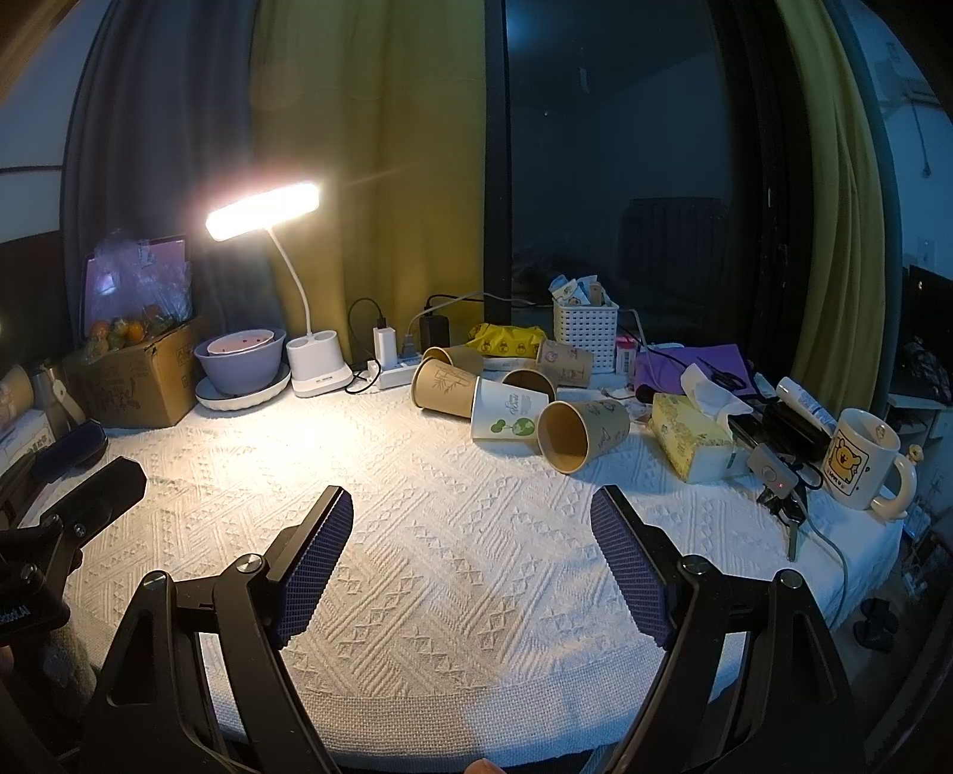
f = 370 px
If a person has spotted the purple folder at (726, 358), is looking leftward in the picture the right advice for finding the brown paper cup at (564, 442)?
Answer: yes
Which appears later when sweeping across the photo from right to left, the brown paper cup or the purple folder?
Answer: the brown paper cup
